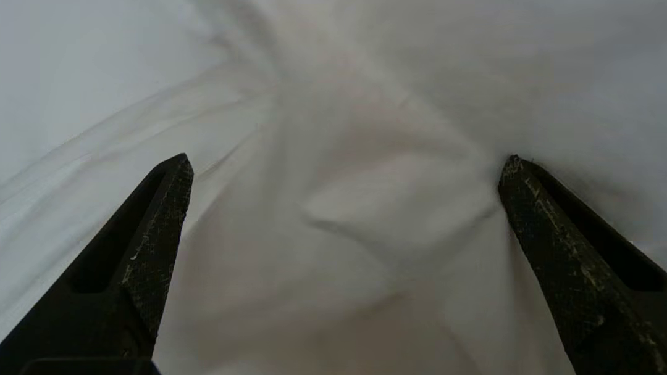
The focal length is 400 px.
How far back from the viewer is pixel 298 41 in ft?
0.502

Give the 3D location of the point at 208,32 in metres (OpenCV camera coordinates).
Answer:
(-0.052, -0.064, 0.160)

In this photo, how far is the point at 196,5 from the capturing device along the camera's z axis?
6.31 inches

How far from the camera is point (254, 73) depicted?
15.6cm

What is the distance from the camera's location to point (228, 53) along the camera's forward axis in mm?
159

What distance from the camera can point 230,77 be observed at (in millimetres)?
157

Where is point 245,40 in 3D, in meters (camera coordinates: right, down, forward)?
(-0.036, -0.060, 0.159)

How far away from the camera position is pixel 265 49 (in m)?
0.157

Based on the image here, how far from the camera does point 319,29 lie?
151mm

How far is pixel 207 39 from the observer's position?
6.30 inches

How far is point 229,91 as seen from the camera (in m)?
0.156
